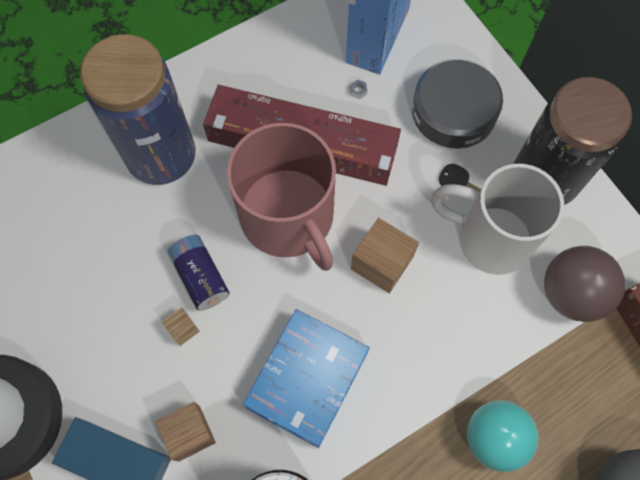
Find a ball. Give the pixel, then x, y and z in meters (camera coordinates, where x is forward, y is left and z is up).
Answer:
[502, 436], at (0.563, -0.143, -0.154)

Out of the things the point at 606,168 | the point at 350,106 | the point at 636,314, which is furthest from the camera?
the point at 606,168

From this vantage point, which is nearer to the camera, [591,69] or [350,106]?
[350,106]

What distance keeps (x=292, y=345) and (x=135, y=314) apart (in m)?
0.151

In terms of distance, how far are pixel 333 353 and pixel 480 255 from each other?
0.516ft

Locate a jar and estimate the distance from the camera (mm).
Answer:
[139, 108], 567 mm

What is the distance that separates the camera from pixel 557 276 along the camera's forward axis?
24.02 inches

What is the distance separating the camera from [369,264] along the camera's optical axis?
2.042ft

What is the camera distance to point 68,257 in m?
0.670

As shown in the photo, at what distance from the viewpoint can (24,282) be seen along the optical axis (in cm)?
66.2

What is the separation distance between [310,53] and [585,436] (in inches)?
17.79

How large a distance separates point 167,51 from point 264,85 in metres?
1.208

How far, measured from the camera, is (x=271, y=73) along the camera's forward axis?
737 mm

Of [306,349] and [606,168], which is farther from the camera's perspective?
[606,168]

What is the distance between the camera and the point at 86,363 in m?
0.636

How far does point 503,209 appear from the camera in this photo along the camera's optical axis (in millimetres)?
681

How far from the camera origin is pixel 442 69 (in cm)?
69.7

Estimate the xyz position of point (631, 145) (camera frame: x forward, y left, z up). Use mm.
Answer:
(1101, -478, 145)

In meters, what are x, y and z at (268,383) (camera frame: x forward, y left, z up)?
(0.602, 0.043, -0.120)
